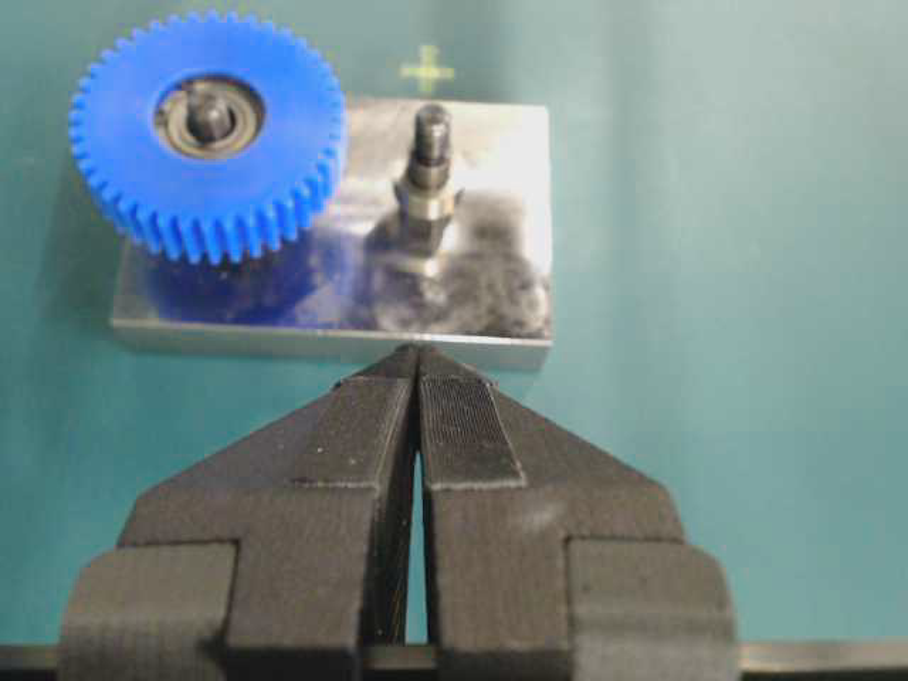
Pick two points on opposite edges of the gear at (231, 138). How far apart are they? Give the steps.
Real size ≈ 7.9 cm
Endpoints: (71, 138), (345, 138)
Size in the image = 345 - 71 = 274 px
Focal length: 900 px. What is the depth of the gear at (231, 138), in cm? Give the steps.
Depth = focal length * real size / size in the image = 900 * 7.9 / 274 = 25.9 cm
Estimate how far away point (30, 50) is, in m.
0.369
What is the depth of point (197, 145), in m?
0.270
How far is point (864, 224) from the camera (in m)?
0.351
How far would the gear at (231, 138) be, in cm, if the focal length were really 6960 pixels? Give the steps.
Depth = focal length * real size / size in the image = 6960 * 7.9 / 274 = 200.7 cm
